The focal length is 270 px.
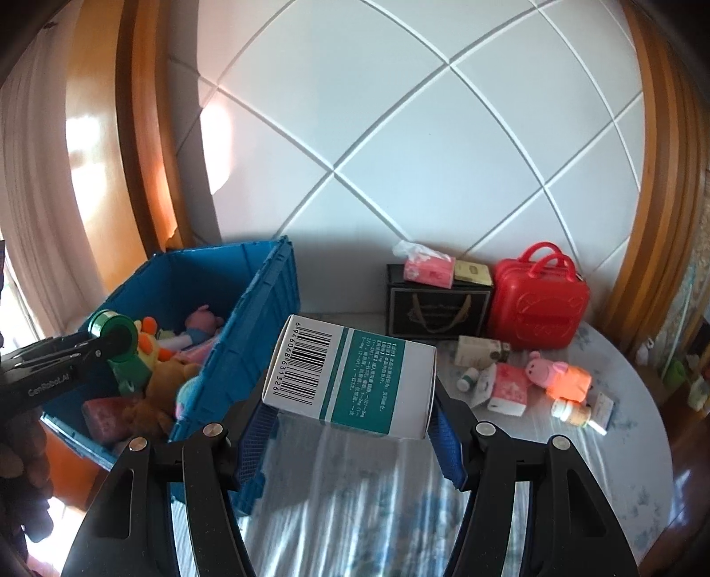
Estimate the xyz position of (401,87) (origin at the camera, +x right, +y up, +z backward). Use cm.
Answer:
(12.3, 51.6, -49.3)

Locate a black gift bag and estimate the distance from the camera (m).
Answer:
(437, 306), 0.671 m

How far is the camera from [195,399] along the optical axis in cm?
24.8

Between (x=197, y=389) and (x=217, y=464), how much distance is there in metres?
0.24

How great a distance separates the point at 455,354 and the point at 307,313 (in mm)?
477

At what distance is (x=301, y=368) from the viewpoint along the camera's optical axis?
0.300ft

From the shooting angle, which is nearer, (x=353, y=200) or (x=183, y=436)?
(x=183, y=436)

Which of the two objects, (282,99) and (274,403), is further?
(282,99)

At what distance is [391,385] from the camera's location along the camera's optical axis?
0.295 ft

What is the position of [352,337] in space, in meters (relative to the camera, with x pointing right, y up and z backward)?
(0.001, -0.012, -0.098)

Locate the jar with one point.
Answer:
(111, 322)

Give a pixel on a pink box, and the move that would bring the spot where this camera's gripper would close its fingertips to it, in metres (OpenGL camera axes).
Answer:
[506, 389], offset (0.352, -0.156, -0.392)

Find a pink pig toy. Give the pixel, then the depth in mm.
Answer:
(562, 373), 485 mm

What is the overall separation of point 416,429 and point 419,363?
24 millimetres

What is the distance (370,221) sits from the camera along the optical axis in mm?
706

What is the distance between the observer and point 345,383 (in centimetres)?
8.9

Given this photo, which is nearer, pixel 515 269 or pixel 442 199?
pixel 515 269

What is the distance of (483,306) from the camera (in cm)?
66.1

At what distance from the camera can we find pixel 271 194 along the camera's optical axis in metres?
0.68

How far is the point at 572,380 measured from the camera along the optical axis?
463 mm

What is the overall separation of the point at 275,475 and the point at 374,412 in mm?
495

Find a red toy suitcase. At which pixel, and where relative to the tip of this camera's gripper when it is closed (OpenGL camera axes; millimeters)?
(539, 302), offset (477, 39, -438)

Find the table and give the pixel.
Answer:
[621, 444]
